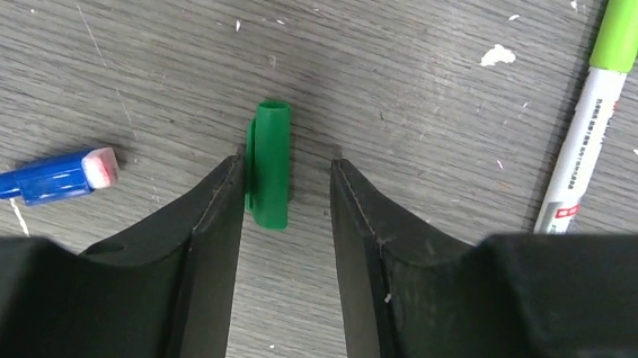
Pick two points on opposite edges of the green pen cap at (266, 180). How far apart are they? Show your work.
Actual size: about 4.3 cm
Opposite edges: (266, 227), (268, 100)
Size in the image = sqrt((268 - 266)^2 + (227 - 100)^2) = 127 px
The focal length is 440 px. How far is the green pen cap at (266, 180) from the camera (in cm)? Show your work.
Depth = focal length * actual size / size in the image = 440 * 4.3 / 127 = 14.9 cm
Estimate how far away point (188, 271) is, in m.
0.071
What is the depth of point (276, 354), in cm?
17.4
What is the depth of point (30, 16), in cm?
13.7
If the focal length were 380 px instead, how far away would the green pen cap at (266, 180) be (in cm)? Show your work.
Depth = focal length * actual size / size in the image = 380 * 4.3 / 127 = 12.9 cm
